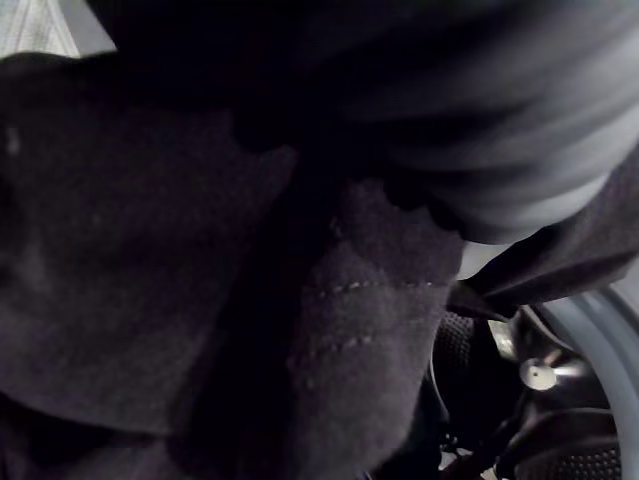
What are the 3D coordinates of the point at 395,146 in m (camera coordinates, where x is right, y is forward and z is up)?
(0.015, 0.067, 0.022)

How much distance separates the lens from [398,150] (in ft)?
0.216

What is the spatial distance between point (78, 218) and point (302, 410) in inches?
2.49

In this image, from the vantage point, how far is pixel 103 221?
6.7cm

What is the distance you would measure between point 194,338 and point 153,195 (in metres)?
0.034

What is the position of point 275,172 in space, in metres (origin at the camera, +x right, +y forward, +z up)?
(-0.012, 0.072, 0.018)

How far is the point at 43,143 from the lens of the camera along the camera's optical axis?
0.219 ft

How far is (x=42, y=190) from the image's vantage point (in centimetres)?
6.6

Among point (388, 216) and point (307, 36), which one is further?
point (388, 216)

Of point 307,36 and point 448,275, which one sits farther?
point 448,275

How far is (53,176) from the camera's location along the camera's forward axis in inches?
2.63

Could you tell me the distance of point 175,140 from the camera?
7.1 cm

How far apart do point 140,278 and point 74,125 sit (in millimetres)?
37

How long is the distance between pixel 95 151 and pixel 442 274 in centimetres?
8.5

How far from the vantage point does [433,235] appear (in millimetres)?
71

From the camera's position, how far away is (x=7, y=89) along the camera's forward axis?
0.068m

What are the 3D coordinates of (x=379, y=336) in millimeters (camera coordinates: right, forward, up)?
(11, 65, -19)

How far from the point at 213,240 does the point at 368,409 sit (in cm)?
5.1

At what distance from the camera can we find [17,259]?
0.065 meters

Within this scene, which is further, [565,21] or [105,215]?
[105,215]
